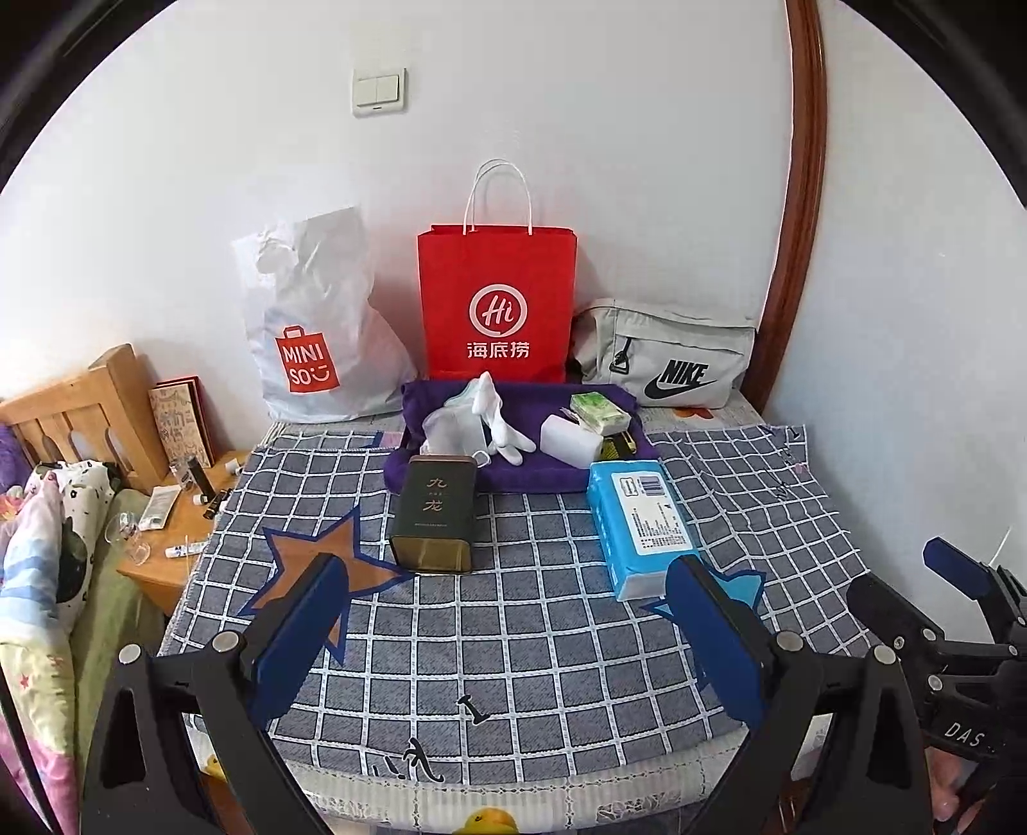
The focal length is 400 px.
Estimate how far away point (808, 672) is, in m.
0.052
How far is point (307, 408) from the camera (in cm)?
55.9
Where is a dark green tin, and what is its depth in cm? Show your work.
Position in the image: (435, 511)
Edges: (395, 512), (475, 515)
Span in the image = √((475 − 395)² + (515 − 512)²) = 80 px
Real span ≈ 8.1 cm
Depth = focal length × real span ÷ span in the image = 400 × 8.1 ÷ 80 = 40.5 cm
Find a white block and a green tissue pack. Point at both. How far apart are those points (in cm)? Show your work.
White block: pixel (570, 442), depth ≈ 51.2 cm
Green tissue pack: pixel (599, 413), depth ≈ 52.7 cm
Offset across the image ≈ 5.8 cm
Depth offset = 52.7 − 51.2 = 1.5 cm
Distance = √(offset across the image² + depth offset²) = √(5.8² + 1.5²) = 6.0 cm
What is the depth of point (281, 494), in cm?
46.8
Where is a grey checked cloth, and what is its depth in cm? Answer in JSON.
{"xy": [546, 643], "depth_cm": 34.0}
